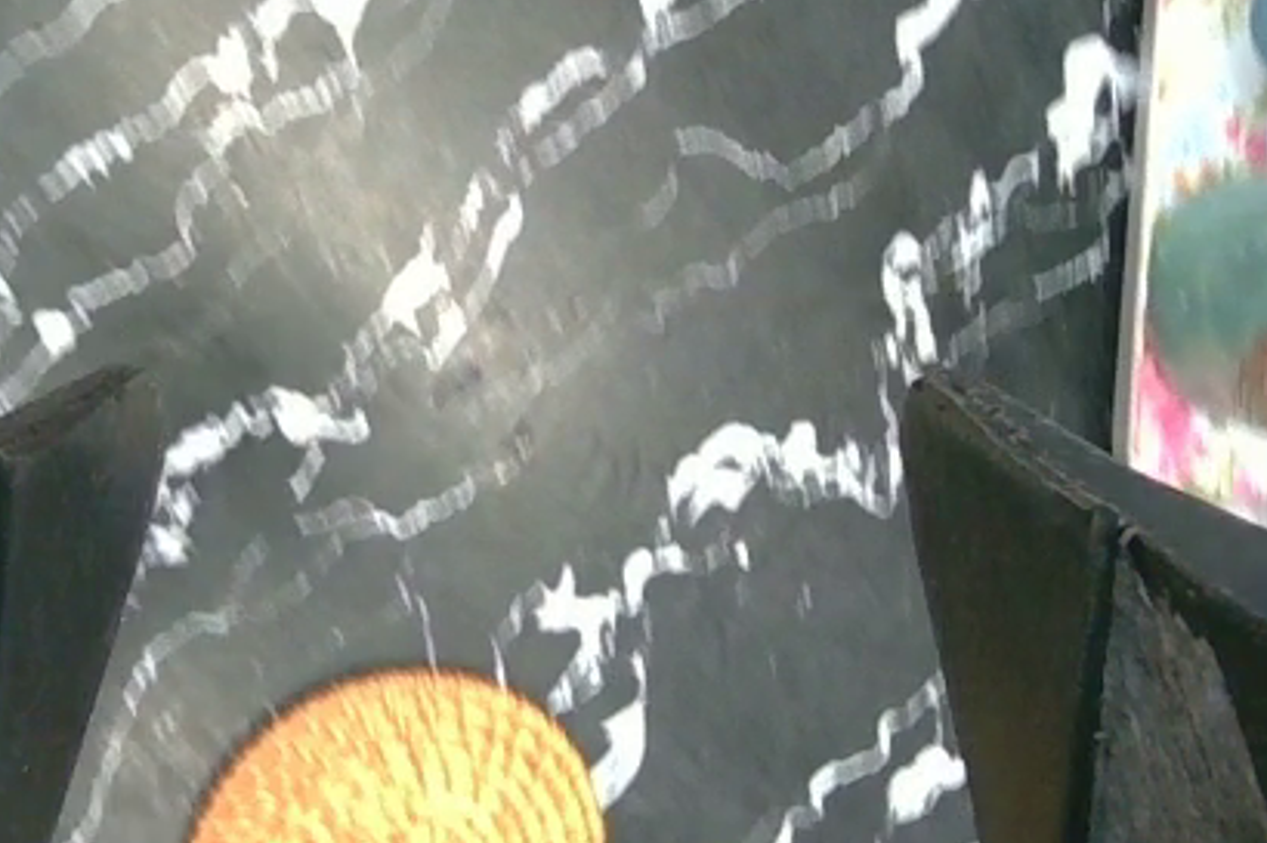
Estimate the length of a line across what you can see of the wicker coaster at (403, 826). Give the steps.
Physical span ≈ 9.4 cm
Edge pixels: (202, 815), (601, 815)
Span in pixels = 601 - 202 = 399 px
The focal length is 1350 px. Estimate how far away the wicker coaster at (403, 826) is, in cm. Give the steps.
Depth = focal length × physical span / span in pixels = 1350 × 9.4 / 399 = 31.8 cm
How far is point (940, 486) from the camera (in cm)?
13.3
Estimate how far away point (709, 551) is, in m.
0.340
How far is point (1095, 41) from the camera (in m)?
0.377
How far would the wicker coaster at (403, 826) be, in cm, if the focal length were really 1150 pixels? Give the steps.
Depth = focal length × physical span / span in pixels = 1150 × 9.4 / 399 = 27.1 cm
